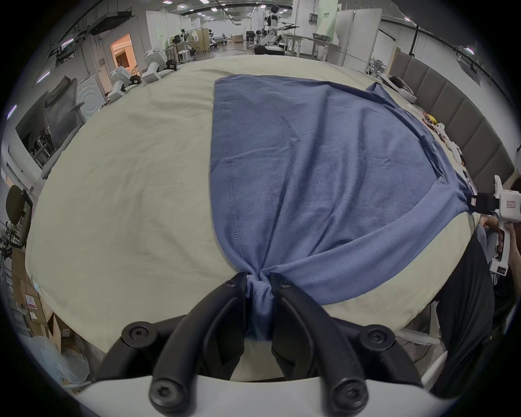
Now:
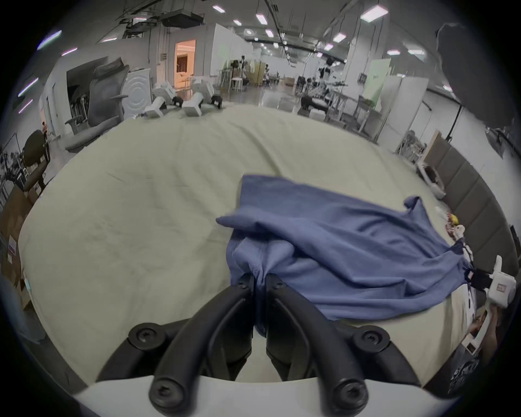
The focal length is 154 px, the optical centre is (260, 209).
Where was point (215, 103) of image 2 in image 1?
[171, 67]
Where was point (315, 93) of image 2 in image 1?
[267, 41]
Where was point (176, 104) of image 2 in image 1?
[134, 82]
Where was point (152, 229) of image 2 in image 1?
[145, 132]
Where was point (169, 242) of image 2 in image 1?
[161, 130]
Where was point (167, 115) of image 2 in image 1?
[128, 92]
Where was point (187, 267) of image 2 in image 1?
[181, 133]
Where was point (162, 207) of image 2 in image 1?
[150, 120]
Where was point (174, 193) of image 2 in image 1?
[158, 111]
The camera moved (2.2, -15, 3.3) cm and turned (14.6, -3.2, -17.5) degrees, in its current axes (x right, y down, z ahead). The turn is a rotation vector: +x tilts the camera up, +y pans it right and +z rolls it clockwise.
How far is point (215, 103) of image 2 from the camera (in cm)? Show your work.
In image 1: (171, 67)
Lens distortion: too large to triangulate
Depth ≈ 62.8 cm
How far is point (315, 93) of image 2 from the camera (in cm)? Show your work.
In image 1: (267, 41)
Lens distortion: too large to triangulate
Depth ≈ 293.3 cm
